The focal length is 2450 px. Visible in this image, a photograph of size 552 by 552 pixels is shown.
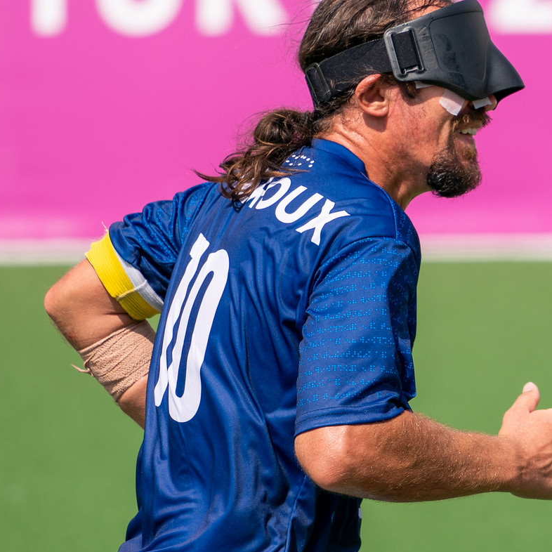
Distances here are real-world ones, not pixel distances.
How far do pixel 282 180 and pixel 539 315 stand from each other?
13.4 meters

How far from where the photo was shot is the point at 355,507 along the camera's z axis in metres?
5.29

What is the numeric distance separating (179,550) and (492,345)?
41.6 ft

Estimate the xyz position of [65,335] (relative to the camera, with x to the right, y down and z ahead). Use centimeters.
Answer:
(-54, 15, 631)

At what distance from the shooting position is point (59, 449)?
14802mm

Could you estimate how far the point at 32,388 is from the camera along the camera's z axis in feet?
54.6

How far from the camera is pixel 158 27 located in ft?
68.9

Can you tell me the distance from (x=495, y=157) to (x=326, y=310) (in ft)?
52.6

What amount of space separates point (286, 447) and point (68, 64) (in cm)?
1645

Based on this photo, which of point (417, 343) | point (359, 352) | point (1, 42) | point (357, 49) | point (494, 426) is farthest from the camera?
point (1, 42)

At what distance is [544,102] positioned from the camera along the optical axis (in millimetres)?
20147

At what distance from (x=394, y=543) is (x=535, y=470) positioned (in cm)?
738

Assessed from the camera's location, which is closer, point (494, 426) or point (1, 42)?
point (494, 426)

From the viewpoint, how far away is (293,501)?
4.89 metres

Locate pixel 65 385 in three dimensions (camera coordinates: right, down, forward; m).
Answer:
(-1.44, 0.75, 16.77)

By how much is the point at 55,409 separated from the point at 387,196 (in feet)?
36.9

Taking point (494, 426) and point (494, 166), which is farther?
point (494, 166)

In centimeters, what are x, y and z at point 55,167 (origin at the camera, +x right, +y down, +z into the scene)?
(-190, -93, 2114)

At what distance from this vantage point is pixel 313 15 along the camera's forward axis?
5.80 metres

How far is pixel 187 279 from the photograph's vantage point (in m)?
5.33

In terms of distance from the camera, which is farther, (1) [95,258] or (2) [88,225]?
(2) [88,225]

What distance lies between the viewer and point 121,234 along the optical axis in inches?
235

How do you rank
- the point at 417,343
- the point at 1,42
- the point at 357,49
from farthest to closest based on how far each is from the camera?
1. the point at 1,42
2. the point at 417,343
3. the point at 357,49
